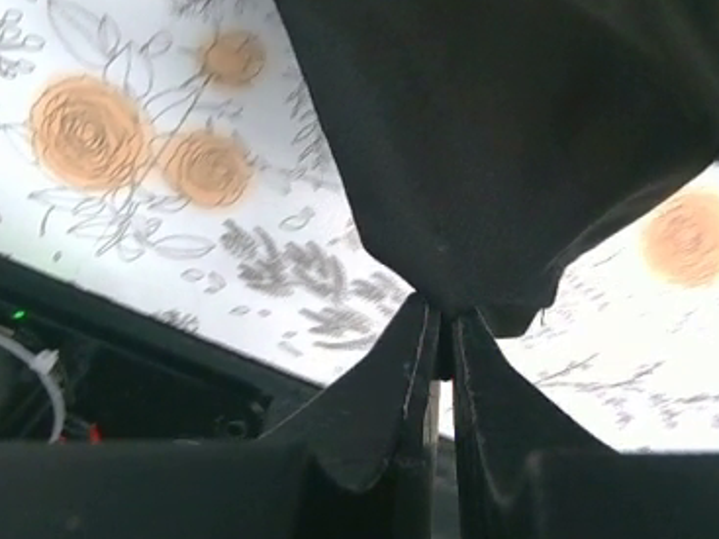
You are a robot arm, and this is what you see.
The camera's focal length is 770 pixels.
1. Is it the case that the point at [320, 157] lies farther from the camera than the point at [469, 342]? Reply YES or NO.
YES.
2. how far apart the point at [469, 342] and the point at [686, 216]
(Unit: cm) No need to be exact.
19cm.
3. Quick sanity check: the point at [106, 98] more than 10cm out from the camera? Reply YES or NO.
YES.
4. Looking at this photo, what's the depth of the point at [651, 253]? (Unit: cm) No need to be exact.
28cm.
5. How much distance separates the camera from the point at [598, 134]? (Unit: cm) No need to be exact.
25cm.
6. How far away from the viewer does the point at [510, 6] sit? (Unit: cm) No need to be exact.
25cm.
